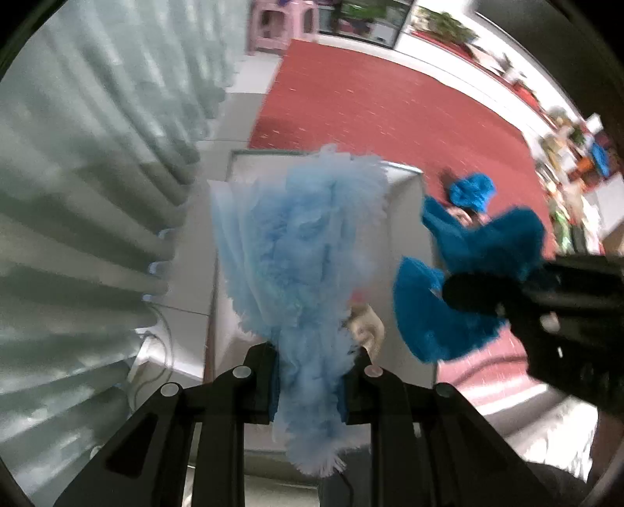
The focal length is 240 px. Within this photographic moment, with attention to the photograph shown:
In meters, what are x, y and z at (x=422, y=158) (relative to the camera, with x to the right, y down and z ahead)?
(0.203, -0.186, 0.350)

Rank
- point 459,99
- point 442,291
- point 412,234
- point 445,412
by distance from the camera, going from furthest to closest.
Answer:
point 459,99 > point 412,234 > point 442,291 > point 445,412

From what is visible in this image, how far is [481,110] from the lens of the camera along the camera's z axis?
0.42m

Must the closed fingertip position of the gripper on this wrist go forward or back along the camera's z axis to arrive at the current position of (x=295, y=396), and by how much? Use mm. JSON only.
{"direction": "back", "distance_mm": 46}

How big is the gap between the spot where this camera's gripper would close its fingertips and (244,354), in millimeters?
164

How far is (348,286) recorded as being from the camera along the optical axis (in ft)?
0.29

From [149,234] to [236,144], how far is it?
0.56m

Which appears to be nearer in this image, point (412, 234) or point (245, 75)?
point (412, 234)

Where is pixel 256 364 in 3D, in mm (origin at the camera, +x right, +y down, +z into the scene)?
(-18, 37, 84)

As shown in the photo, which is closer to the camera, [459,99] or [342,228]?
[342,228]

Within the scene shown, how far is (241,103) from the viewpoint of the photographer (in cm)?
97.1

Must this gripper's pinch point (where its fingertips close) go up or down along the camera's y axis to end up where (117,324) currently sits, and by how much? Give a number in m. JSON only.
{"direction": "down", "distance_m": 0.132}

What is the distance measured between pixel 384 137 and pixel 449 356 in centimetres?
36.2

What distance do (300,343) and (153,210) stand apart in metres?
0.75

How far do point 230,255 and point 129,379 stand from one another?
0.98m

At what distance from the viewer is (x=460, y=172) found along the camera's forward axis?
0.36 metres

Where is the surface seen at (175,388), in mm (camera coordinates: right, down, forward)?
(-45, 42, 66)

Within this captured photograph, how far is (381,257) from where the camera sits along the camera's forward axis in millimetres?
304

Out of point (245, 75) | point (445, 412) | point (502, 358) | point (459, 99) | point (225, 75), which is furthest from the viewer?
point (245, 75)

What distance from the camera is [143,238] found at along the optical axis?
59.6 centimetres

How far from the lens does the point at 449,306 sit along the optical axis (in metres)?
0.11

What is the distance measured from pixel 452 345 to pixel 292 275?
100mm

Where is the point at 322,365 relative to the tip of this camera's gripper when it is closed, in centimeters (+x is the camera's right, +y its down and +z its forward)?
(0.6, 0.2, -4.6)

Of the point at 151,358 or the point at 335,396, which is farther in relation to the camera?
the point at 151,358

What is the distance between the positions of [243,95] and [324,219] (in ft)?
4.24

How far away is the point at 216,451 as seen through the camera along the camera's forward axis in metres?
0.04

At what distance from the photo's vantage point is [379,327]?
224mm
